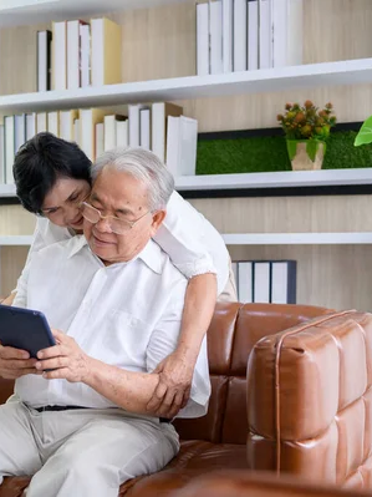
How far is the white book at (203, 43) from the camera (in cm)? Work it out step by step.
Opposite edges: (202, 3), (202, 75)
Physical size ≈ 28.5 cm
Size in the image = 75 - 3 = 72 px
Focal length ≈ 810 px
Distance = focal length × physical size / size in the image = 810 × 28.5 / 72 = 320.6 cm
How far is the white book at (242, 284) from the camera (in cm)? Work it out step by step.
Opposite edges: (243, 260), (245, 303)
Physical size ≈ 16.1 cm
Size in the image = √((245 - 243)² + (303 - 260)²) = 43 px
Distance = focal length × physical size / size in the image = 810 × 16.1 / 43 = 303.3 cm
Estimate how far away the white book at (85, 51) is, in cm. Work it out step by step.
Opposite edges: (84, 23), (85, 87)
Physical size ≈ 27.3 cm
Size in the image = √((85 - 84)² + (87 - 23)²) = 64 px
Distance = focal length × physical size / size in the image = 810 × 27.3 / 64 = 345.5 cm
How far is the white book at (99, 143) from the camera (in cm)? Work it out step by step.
Opposite edges: (99, 122), (98, 157)
Physical size ≈ 14.6 cm
Size in the image = √((99 - 98)² + (157 - 122)²) = 35 px
Distance = focal length × physical size / size in the image = 810 × 14.6 / 35 = 337.9 cm
